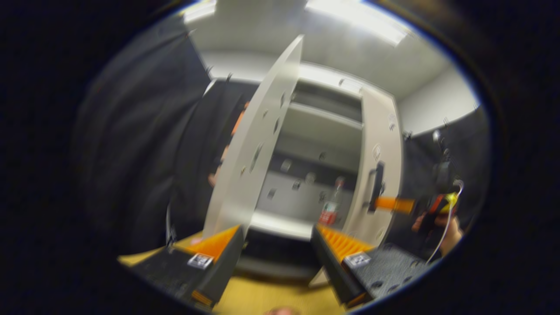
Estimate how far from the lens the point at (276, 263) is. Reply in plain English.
The point at (276, 263) appears at a camera distance of 416 mm.

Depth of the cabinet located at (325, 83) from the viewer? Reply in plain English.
The distance from the camera to the cabinet located at (325, 83) is 496 mm.

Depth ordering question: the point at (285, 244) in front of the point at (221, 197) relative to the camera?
Nope.

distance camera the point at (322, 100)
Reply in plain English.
Seen from the camera, the point at (322, 100) lies at a depth of 606 mm.

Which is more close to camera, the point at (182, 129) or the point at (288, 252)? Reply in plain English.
Of the point at (182, 129) and the point at (288, 252), the one in front from the camera's view is the point at (288, 252).

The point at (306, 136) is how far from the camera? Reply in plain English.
The camera sees the point at (306, 136) at a depth of 667 mm.

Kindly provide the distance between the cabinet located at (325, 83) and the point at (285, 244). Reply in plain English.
The segment joining the cabinet located at (325, 83) and the point at (285, 244) has a length of 856 mm.

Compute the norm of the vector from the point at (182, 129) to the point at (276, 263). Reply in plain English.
In the real scene, the point at (182, 129) and the point at (276, 263) are separated by 952 mm, point to point.

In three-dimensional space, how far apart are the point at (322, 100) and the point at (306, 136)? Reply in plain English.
The point at (322, 100) and the point at (306, 136) sit about 223 mm from each other.

